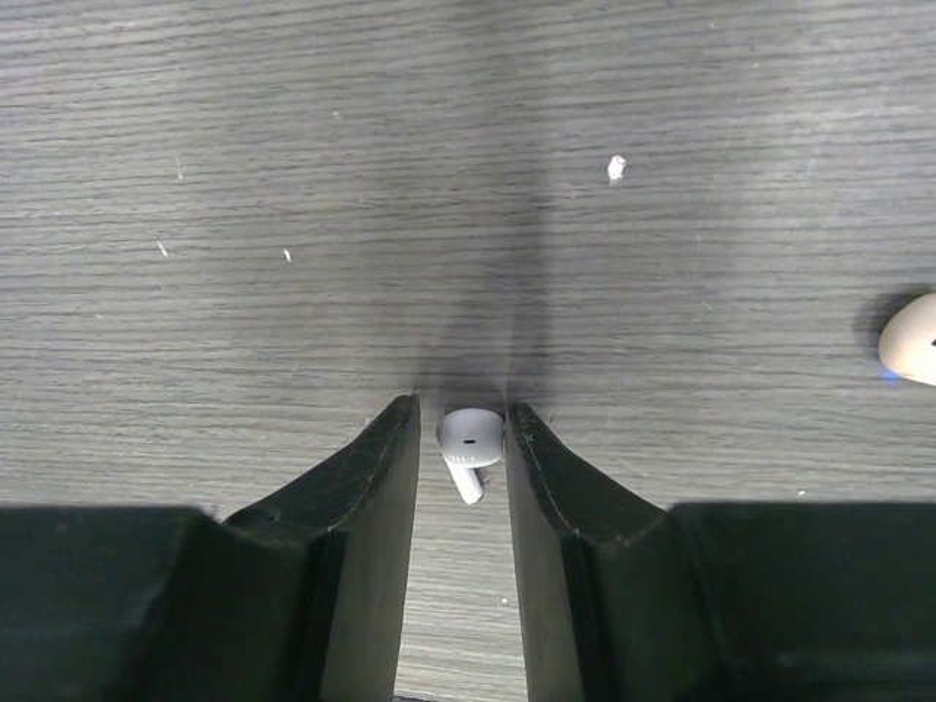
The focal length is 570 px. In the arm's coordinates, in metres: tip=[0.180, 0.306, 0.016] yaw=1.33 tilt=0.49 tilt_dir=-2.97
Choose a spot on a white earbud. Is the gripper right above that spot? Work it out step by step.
White earbud: at (470, 432)
Spot straight below the gripper: (459, 419)
Error right in the picture ≈ 0.004 m
Error up in the picture ≈ -0.002 m
Picture right, in the arm's axes = (cos(yaw), sin(yaw)) = (cos(1.33), sin(1.33)) = (0.238, 0.971)
Picture up, in the arm's axes = (-sin(yaw), cos(yaw)) = (-0.971, 0.238)
Move = error right · picture right + error up · picture up = 0.004 · (0.238, 0.971) + (-0.002) · (-0.971, 0.238) = (0.003, 0.003) m
Goal = tip + move = (0.180, 0.306) + (0.003, 0.003) = (0.183, 0.309) m
Length of the move = √(0.003² + 0.003²) = 0.004 m
Lined up (within 0.02 m)? 0.004 < 0.02, so yes
